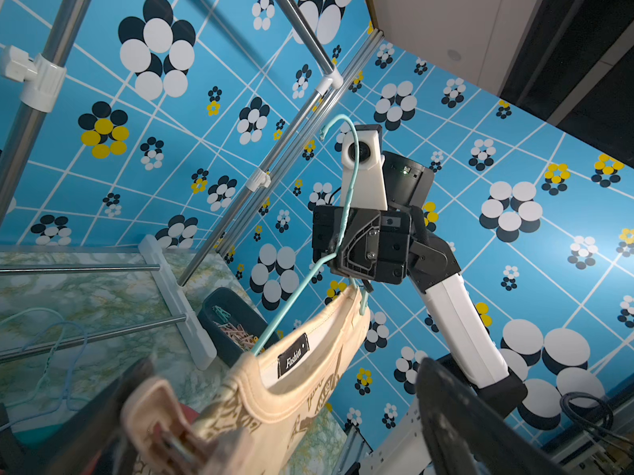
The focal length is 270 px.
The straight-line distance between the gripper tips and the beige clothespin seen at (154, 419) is 43 millimetres.
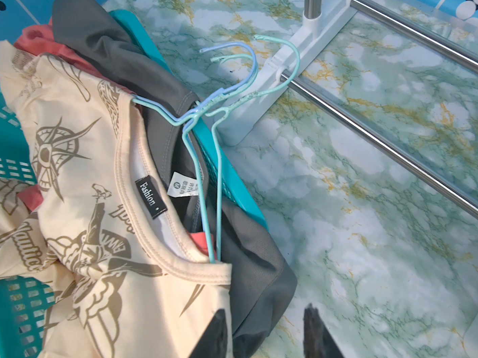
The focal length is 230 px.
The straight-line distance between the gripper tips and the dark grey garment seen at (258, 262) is 95 millimetres.
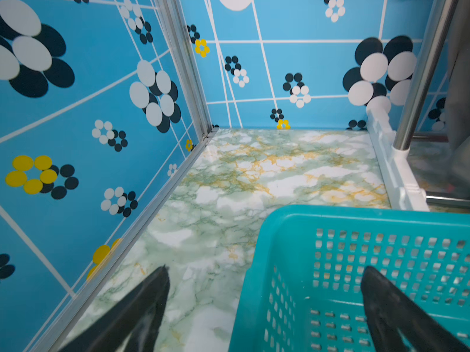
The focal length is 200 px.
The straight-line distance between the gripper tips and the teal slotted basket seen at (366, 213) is 129 millimetres.
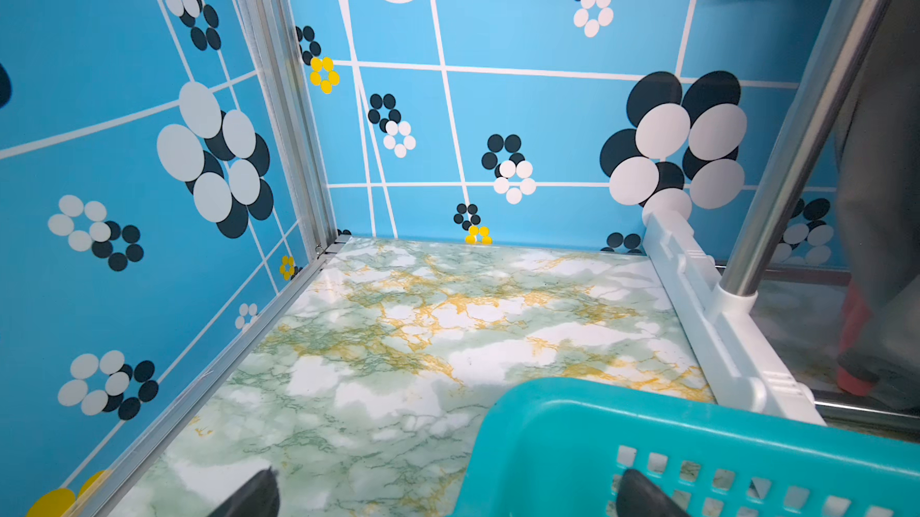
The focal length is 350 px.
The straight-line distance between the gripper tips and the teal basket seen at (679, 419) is 90 millimetres.
